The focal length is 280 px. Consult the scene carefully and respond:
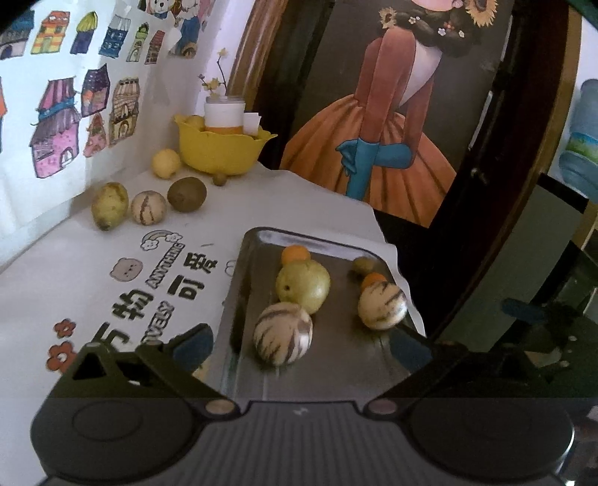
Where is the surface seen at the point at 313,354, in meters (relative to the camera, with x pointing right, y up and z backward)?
(0.011, -0.087, -0.244)

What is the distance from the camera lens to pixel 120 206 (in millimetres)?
283

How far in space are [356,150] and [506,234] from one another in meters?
0.562

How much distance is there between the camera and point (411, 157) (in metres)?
0.836

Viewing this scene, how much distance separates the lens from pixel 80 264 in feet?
0.739

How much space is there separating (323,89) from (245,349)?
793 millimetres

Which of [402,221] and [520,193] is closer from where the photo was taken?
[520,193]

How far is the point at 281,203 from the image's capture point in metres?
0.507

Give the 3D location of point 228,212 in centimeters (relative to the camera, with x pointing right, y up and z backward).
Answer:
(-11.4, 7.3, -41.9)

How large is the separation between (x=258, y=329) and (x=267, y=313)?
1.5 centimetres

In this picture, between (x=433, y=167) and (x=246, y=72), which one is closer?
(x=246, y=72)

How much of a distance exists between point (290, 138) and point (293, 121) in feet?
0.194

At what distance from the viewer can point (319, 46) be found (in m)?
0.657

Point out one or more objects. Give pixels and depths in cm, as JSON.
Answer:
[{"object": "small striped melon", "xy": [148, 208], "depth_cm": 30.8}, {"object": "small brown fruit", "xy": [363, 264], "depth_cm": 36.4}, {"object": "kiwi", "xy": [187, 194], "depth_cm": 35.8}, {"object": "tiny brown fruit", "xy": [219, 180], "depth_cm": 48.4}, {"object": "green pear-like fruit", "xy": [304, 286], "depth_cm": 25.5}, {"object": "metal tray", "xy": [258, 239], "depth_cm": 36.9}]

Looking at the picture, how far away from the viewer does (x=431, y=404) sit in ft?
0.182

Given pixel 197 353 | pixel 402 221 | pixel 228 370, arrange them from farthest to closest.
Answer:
pixel 402 221
pixel 228 370
pixel 197 353

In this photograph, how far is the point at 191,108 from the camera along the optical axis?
0.544 meters

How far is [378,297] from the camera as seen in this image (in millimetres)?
271
